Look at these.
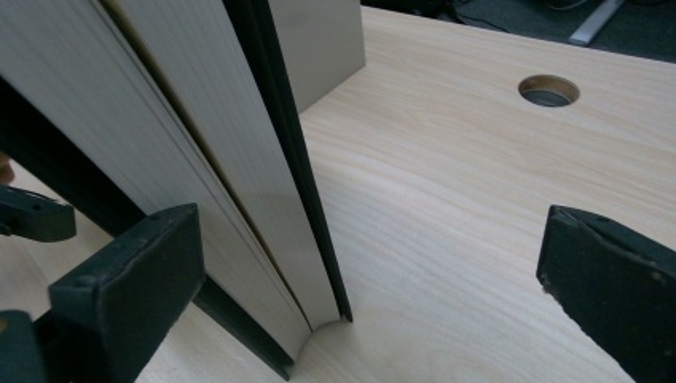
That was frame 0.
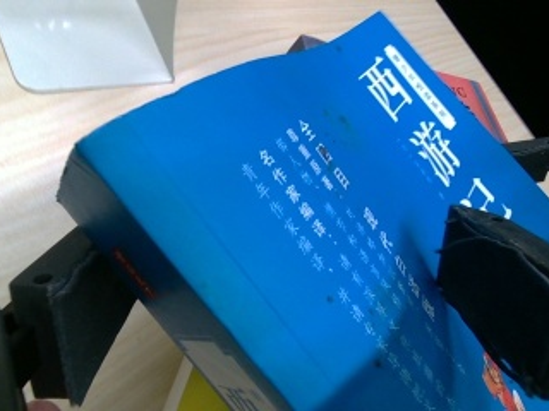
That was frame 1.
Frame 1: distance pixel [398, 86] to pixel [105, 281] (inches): 5.3
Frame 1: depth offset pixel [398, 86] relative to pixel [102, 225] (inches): 3.4
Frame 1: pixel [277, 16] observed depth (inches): 12.2
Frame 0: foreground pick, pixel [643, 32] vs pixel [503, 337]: pixel [503, 337]
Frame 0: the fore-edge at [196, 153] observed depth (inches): 3.3
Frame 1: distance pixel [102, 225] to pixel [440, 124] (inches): 5.6
